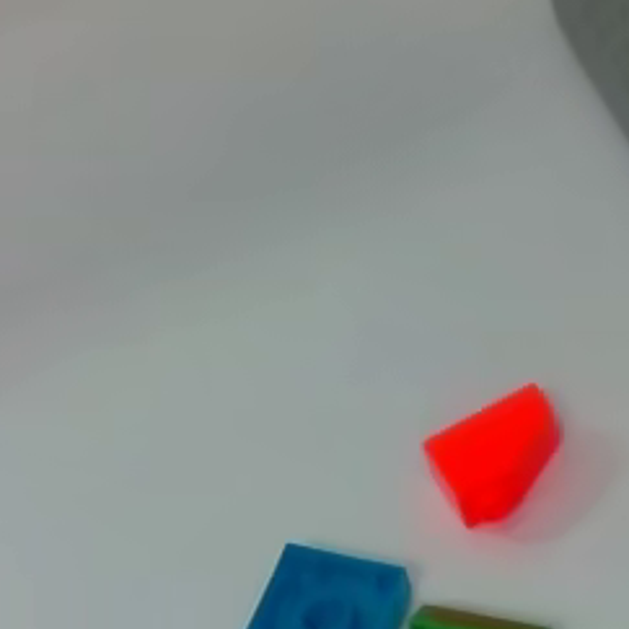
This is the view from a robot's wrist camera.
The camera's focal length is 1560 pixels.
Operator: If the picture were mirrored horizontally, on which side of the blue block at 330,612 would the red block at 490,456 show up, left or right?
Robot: left
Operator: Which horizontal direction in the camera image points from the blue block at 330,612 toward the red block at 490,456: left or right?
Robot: right
